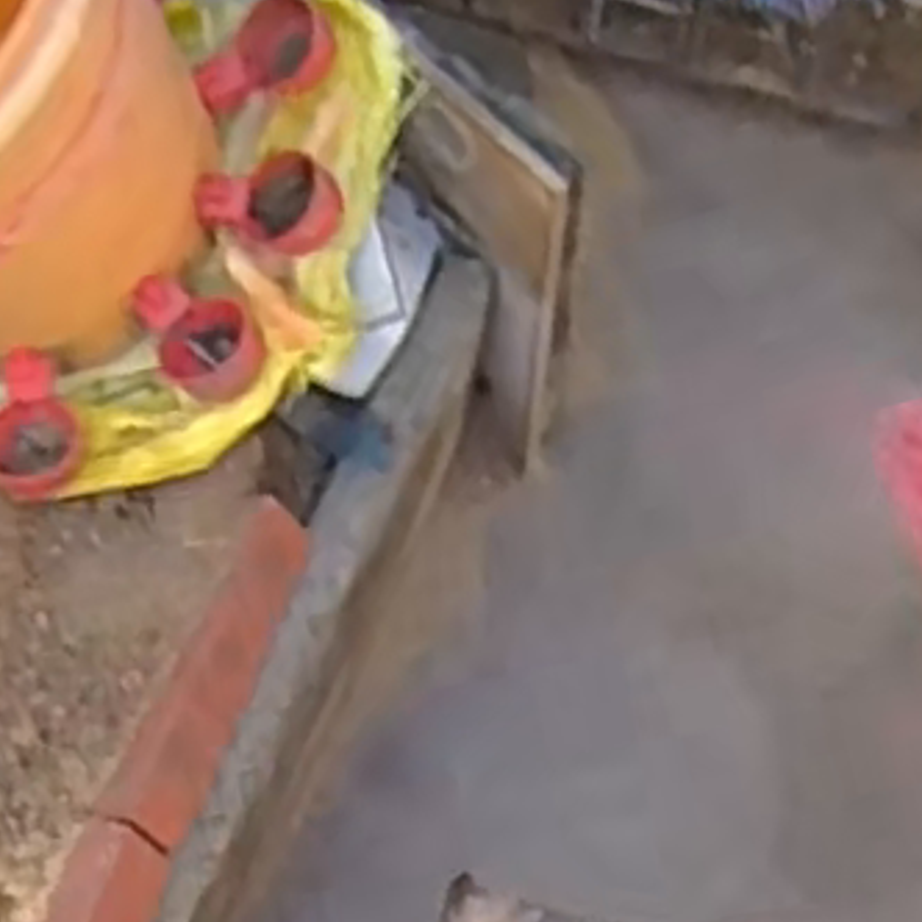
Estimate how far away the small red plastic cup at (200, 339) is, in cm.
107.9
